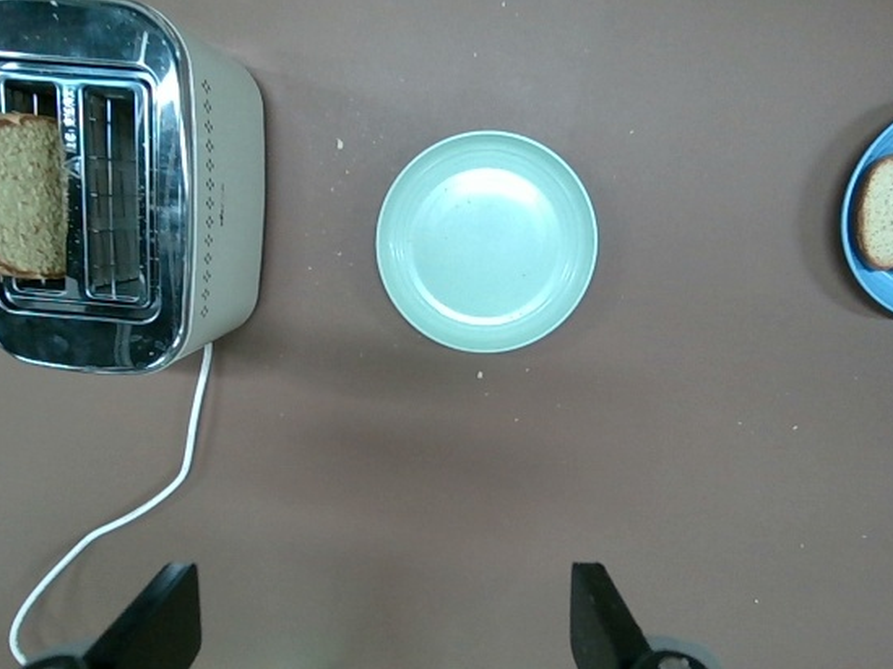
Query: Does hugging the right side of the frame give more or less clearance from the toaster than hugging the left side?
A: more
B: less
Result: A
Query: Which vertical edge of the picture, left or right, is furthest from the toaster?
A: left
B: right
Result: B
